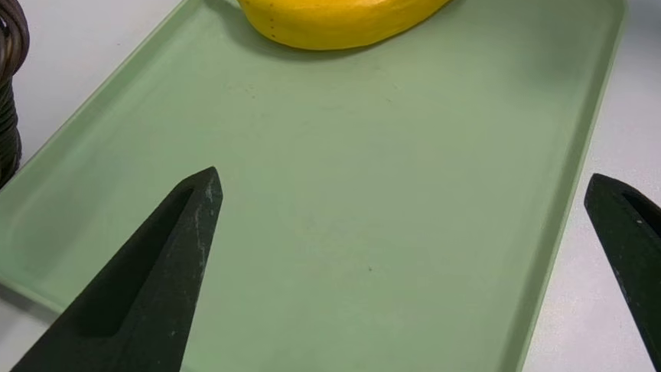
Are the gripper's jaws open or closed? Open
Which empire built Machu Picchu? The Inca Empire built Machu Picchu in the 15th century.
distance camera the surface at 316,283 255 millimeters.
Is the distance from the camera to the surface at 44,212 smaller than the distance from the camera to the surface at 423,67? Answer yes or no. Yes.
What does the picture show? A gripper's two dark jaws are over a pale green tray with a curved yellow object, likely a banana, at its far end.
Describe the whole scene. A shallow pale green tray sits on a whitish surface, mostly empty except for a curved yellow object that looks like a banana at the top edge. Two dark gripper fingers reach in from the lower left and the right. Part of a dark brown, woven or coiled item is visible at the left edge.
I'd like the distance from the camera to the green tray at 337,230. 269 millimeters.
